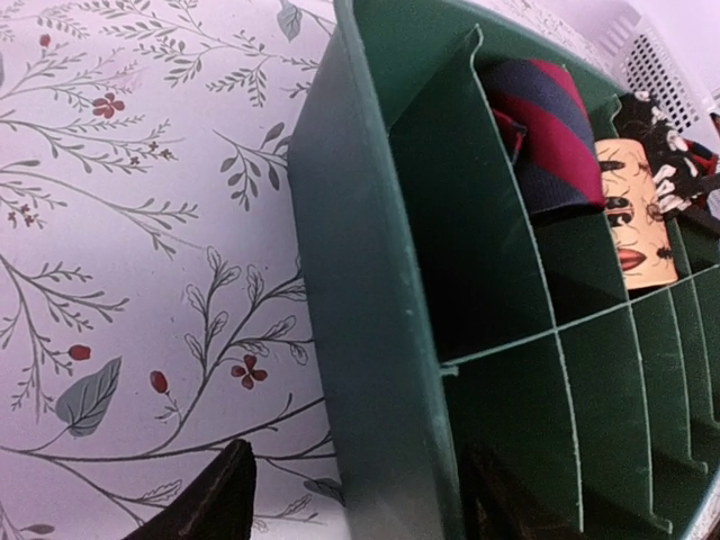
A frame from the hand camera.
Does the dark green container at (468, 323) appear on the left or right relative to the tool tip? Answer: right
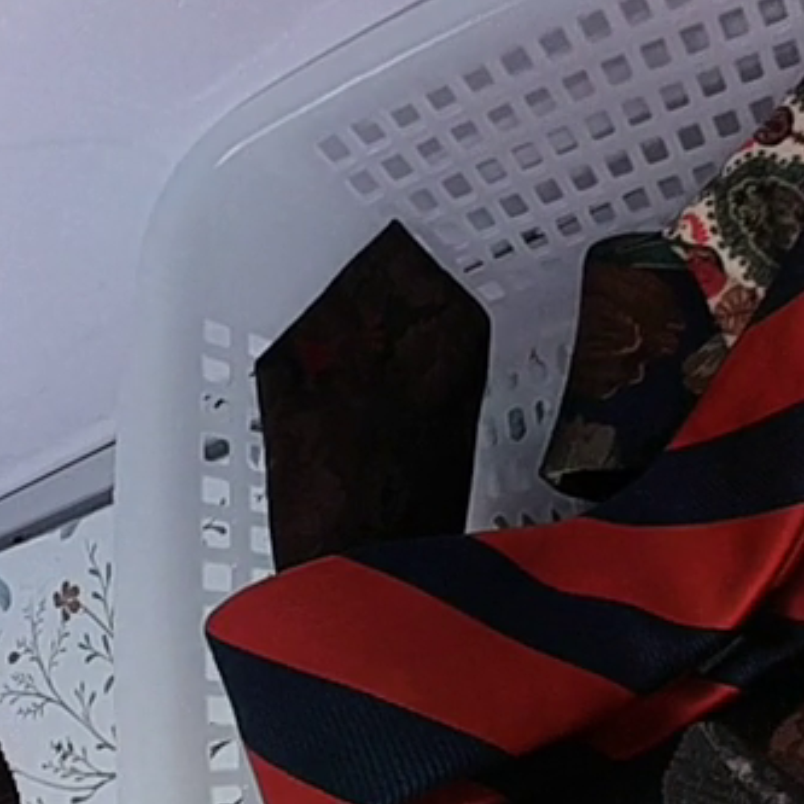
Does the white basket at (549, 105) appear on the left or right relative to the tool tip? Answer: right
